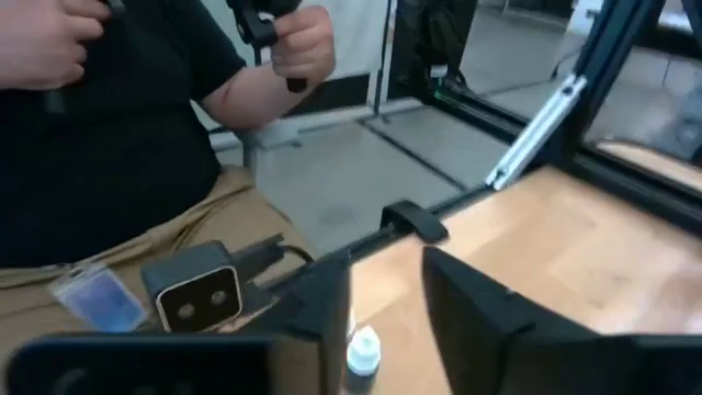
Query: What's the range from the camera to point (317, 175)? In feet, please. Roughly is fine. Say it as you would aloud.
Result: six feet
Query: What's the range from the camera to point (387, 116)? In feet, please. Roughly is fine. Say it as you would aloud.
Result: eight feet
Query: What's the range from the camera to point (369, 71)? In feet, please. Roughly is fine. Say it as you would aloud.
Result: eight feet
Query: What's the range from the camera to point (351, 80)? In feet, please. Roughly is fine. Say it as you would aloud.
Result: eight feet
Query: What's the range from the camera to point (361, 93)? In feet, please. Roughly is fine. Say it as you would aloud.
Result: eight feet
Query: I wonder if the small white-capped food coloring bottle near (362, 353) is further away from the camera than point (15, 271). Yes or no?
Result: no
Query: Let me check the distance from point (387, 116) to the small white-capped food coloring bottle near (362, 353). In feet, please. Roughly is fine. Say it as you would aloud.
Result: eight feet
